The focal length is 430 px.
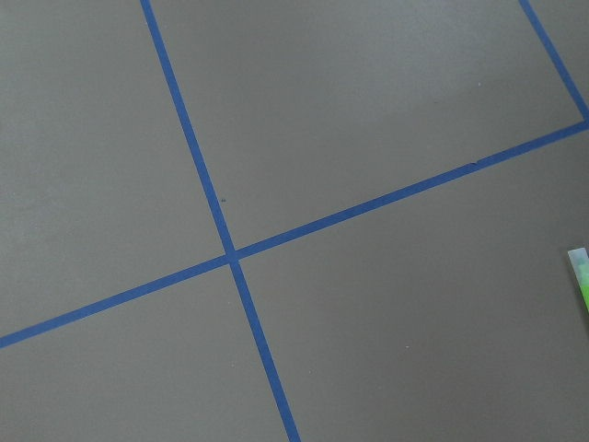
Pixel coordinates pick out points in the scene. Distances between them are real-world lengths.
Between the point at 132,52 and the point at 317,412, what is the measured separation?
0.432 meters

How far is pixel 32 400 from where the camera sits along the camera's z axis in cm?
41.0

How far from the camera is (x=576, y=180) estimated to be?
43.9 cm

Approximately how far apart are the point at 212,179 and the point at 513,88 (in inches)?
13.31

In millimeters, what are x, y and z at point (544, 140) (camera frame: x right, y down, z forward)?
(263, -87, 449)

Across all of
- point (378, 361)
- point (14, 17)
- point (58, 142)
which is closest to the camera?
point (378, 361)

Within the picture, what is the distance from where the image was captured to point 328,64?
0.472 m

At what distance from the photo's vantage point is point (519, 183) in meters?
0.440

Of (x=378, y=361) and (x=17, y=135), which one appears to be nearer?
(x=378, y=361)

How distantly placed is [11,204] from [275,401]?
0.341m

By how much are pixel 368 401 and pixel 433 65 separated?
0.357m

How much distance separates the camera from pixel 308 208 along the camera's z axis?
44.1 centimetres

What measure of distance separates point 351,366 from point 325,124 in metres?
0.249

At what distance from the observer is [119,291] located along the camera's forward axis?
1.406 feet

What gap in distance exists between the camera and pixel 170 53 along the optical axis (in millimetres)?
479

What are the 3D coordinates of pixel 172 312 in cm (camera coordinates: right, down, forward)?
(-12.1, 8.9, 42.3)

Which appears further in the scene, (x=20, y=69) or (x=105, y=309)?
(x=20, y=69)

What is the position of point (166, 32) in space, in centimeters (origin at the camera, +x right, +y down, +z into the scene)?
(-14.6, -21.6, 48.4)

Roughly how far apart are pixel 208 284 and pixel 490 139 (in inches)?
12.96

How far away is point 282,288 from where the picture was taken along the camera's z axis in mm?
425

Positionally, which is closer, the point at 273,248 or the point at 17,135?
the point at 273,248

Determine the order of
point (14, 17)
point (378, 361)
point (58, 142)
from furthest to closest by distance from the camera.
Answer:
point (14, 17), point (58, 142), point (378, 361)

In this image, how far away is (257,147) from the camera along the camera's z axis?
0.455m
